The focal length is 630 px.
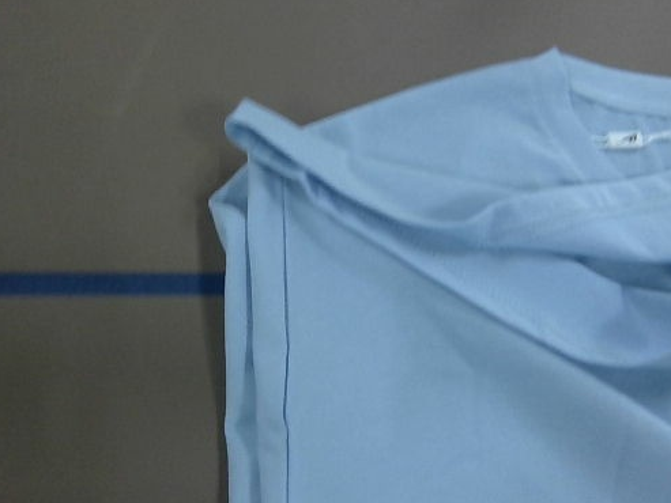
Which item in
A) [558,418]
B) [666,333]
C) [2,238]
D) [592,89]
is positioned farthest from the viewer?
[592,89]

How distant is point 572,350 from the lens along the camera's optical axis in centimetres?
28.4

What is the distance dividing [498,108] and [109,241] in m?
0.195

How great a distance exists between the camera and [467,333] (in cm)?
27.7

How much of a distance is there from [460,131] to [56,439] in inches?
8.72

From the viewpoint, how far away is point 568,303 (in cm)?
29.1

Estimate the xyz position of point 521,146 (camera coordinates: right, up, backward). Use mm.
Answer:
(91, 51, -311)

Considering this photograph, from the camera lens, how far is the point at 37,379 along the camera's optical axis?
240mm

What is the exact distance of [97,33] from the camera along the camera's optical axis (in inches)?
11.27

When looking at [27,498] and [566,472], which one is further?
[566,472]

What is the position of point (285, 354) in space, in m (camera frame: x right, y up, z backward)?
(-0.020, -0.042, -0.257)

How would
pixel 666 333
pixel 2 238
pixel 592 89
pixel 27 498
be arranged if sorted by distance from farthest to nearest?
pixel 592 89, pixel 666 333, pixel 2 238, pixel 27 498

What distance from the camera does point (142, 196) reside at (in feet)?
0.880

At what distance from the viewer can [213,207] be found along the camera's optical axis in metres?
0.270

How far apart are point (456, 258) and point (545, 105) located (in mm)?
99

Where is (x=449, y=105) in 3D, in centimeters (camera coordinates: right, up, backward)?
(5.6, 7.1, -31.0)

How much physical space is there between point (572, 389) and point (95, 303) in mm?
205

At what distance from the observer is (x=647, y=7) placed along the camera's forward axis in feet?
1.166

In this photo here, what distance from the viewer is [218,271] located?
266mm

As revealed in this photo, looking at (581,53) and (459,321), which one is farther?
(581,53)

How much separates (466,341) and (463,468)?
0.170 feet

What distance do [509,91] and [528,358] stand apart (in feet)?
0.435
